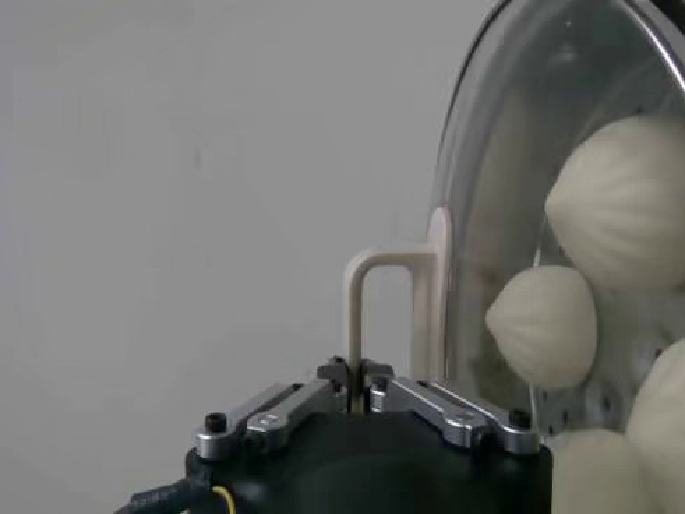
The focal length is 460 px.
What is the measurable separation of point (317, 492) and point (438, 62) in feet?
1.583

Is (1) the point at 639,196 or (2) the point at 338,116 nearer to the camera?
(1) the point at 639,196

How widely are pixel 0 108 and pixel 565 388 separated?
2.031ft

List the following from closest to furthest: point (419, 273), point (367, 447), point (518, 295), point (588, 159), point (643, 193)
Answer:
point (367, 447), point (643, 193), point (588, 159), point (419, 273), point (518, 295)

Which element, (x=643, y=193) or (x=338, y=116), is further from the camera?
(x=338, y=116)

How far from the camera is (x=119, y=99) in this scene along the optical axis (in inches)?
19.69

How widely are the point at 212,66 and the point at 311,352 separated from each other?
33.4 cm

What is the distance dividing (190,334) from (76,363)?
138 mm

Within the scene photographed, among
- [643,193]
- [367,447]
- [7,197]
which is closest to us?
[367,447]

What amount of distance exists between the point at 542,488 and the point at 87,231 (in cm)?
51.2

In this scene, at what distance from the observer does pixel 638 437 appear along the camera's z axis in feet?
0.539

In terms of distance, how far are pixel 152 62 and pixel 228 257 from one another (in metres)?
0.231

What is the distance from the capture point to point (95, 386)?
50.9cm

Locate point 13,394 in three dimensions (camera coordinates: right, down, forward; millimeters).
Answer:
(-380, 158, 511)

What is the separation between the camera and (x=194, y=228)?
0.504 m

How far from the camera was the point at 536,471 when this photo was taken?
0.479ft

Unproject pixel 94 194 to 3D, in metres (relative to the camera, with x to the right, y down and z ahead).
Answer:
(-0.278, -0.069, 0.502)

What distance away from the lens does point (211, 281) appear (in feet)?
1.658

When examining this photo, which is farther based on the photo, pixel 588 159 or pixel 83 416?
pixel 83 416

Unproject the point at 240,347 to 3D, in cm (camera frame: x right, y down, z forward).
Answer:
(-11.4, 10.0, 50.7)

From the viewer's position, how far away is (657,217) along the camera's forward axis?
18.6 cm

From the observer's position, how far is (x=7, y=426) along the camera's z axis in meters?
0.512

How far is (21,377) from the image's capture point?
0.510 m
